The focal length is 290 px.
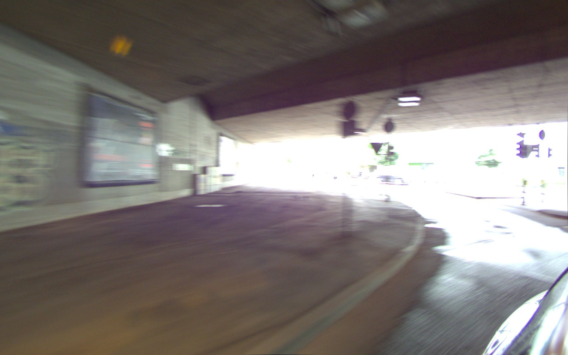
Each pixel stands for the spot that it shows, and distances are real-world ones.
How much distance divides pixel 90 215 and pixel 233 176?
591 inches

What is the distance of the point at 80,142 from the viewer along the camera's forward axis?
826 cm

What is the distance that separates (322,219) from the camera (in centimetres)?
822

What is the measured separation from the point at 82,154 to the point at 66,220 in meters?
1.82

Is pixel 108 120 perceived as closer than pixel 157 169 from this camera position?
Yes

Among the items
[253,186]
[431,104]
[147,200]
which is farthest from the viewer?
[253,186]

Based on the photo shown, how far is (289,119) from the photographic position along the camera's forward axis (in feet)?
56.9

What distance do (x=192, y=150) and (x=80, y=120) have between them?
7503mm

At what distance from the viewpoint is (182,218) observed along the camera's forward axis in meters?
8.17

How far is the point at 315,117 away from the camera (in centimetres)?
1654

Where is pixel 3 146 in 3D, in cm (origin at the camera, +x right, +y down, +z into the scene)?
(-585, -56, 622)

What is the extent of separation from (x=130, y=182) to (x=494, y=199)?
17.6 metres

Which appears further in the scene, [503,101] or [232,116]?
[232,116]

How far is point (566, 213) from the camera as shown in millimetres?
10316

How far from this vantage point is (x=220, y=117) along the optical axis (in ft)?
58.2

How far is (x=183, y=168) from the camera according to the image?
14576 millimetres

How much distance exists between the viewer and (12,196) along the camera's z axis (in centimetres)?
640

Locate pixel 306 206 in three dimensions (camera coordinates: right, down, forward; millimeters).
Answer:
(996, 1167, 11183)

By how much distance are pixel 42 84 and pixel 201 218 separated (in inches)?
196

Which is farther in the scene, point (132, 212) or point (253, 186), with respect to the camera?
point (253, 186)

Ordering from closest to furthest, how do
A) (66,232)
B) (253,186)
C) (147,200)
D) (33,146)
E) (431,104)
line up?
(66,232), (33,146), (147,200), (431,104), (253,186)

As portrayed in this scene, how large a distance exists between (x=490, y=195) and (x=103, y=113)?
63.1ft

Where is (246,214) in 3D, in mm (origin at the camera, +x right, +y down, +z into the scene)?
(-1022, 1188, 8939)
